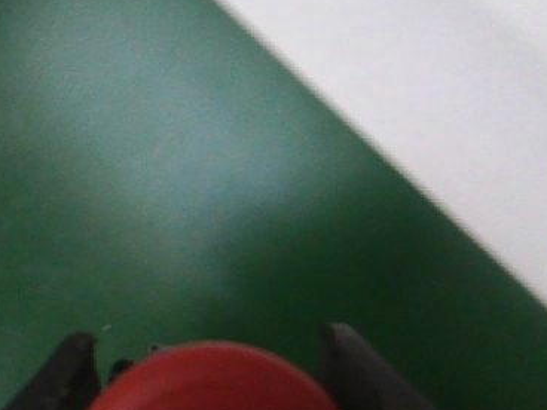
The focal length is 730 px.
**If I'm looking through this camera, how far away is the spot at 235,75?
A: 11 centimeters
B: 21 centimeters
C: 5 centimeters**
B

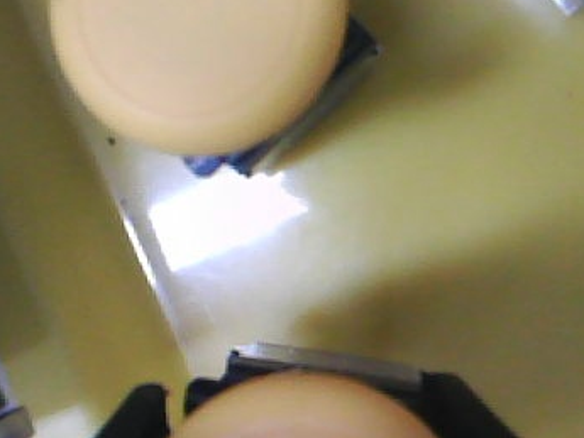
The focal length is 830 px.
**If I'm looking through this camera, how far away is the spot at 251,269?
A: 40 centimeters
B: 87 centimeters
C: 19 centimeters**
C

